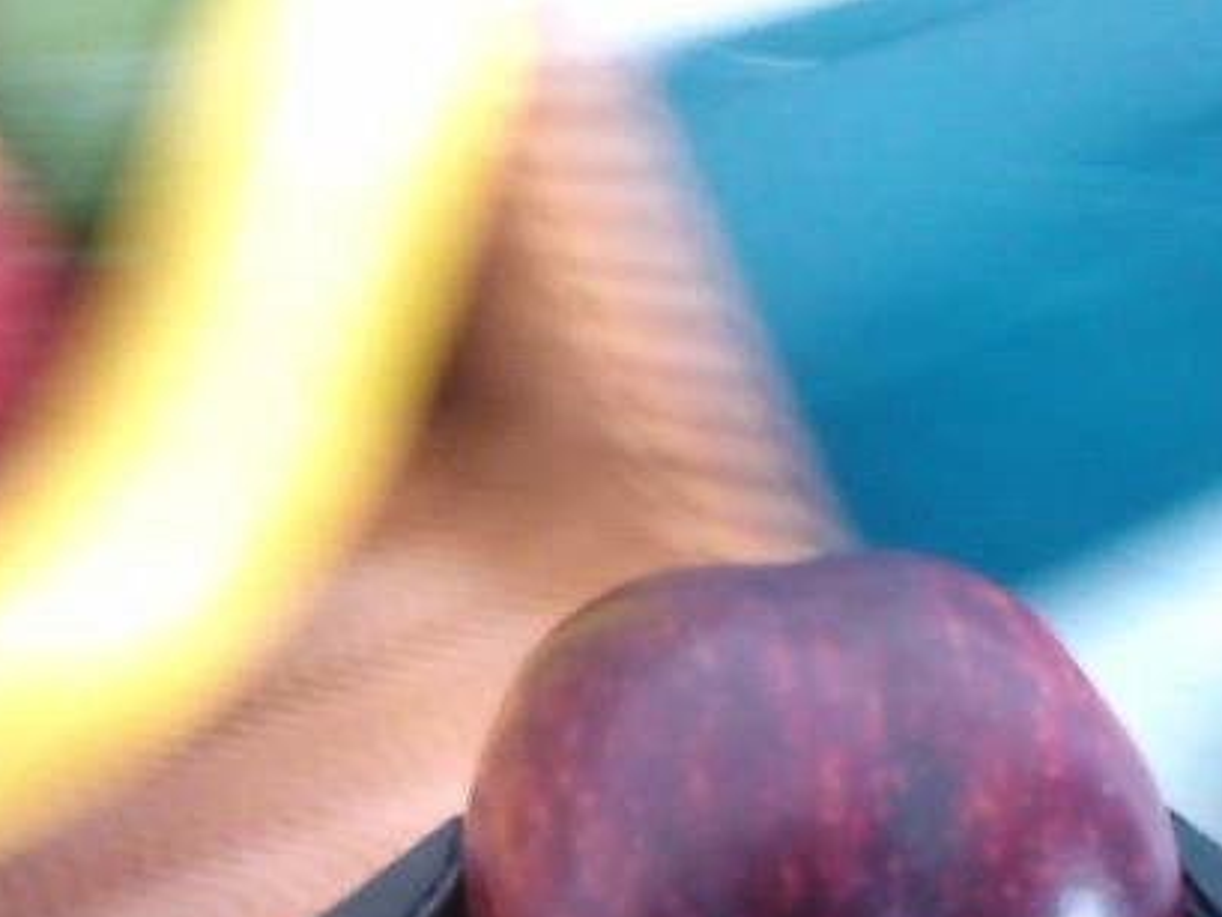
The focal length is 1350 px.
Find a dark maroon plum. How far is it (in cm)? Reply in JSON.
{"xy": [829, 885], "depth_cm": 8.4}
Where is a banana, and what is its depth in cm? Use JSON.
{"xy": [225, 416], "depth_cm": 23.2}
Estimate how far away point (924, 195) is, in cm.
32.8
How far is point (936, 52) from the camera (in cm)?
33.7
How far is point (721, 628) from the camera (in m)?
0.101
